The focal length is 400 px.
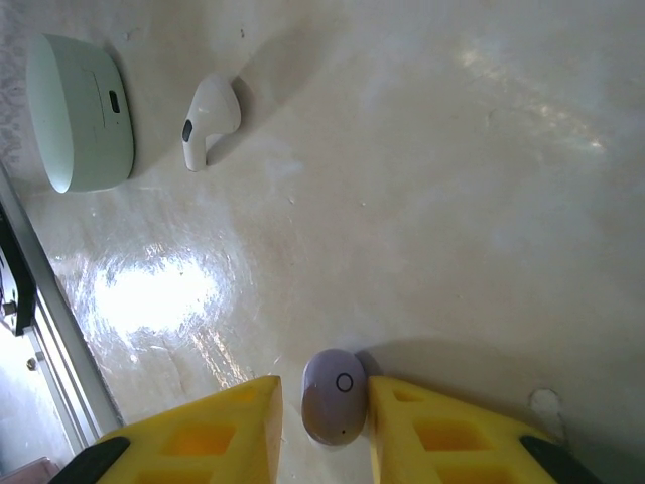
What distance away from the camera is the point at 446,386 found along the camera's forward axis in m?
0.083

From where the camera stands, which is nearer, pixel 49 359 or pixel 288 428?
pixel 288 428

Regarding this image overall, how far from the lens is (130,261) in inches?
6.99

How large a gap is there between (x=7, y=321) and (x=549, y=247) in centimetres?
42.7

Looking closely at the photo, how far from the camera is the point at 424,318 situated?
0.084m

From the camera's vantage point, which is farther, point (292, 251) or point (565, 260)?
point (292, 251)

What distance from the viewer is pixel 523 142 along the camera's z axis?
67mm

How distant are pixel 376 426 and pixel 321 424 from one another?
0.046 feet

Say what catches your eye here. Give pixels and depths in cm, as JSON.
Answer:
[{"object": "lavender earbud", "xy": [335, 394], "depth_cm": 8.9}, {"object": "white earbud", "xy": [210, 115], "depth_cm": 10.5}, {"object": "closed mint case", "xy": [81, 111], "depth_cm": 14.0}]

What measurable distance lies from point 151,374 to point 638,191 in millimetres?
188

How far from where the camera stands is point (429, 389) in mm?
86

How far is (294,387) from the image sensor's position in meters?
0.116

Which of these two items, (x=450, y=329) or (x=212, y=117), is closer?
(x=450, y=329)

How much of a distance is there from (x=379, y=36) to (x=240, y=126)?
49 mm

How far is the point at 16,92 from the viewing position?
0.833ft

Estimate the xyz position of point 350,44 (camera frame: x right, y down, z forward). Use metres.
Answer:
(0.006, -0.044, 0.086)

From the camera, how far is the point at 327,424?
8.9 centimetres

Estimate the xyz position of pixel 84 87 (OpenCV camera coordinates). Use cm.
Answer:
(-8.6, -5.7, 14.1)
